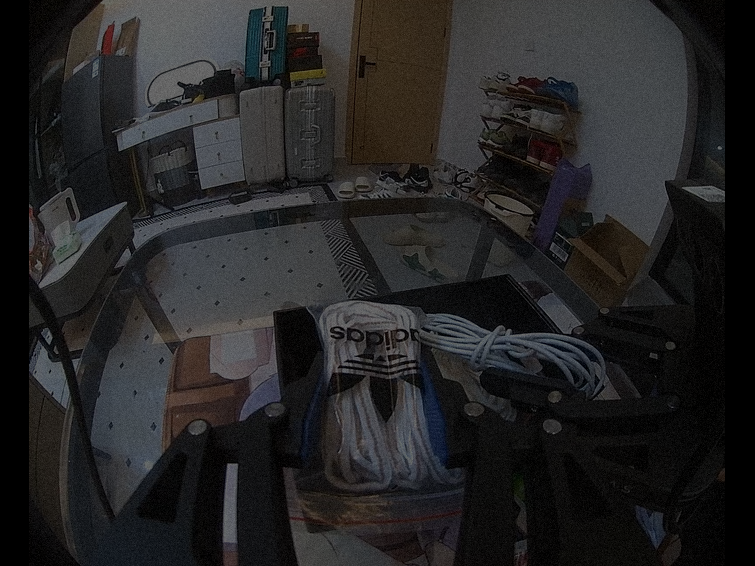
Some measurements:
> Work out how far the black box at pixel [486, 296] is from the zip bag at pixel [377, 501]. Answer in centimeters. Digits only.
16.3
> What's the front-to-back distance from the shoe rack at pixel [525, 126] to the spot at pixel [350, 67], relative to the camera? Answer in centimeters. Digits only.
50.3
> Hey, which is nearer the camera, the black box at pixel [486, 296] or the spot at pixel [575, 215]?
black box at pixel [486, 296]
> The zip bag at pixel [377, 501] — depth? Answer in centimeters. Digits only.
7.6
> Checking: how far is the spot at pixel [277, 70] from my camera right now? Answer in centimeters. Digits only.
122.3
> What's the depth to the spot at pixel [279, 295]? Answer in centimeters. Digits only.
27.6
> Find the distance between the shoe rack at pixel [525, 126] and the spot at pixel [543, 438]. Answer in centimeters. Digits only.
167.9
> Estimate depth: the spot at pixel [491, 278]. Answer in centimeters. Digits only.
19.0
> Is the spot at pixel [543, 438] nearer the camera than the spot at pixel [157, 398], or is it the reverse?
spot at pixel [543, 438]
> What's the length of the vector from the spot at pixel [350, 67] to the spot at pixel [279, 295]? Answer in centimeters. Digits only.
231.5
